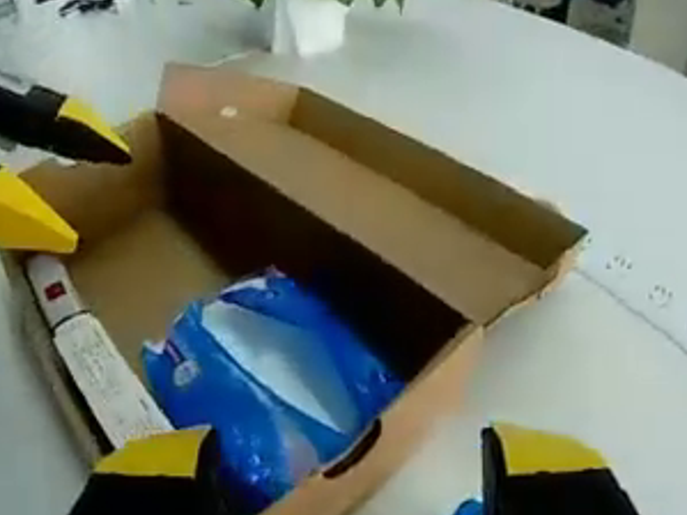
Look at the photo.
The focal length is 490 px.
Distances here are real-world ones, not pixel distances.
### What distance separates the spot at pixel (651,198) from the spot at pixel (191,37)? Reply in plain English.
Just about 743 mm.

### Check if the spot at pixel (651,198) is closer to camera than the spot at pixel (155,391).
nope

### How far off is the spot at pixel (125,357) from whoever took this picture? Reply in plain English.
The spot at pixel (125,357) sits about 282 mm away.

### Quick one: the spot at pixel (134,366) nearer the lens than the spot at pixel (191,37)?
yep

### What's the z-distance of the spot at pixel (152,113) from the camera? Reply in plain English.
I'd say 343 mm.

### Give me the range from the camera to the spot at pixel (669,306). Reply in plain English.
About 304 mm from the camera.

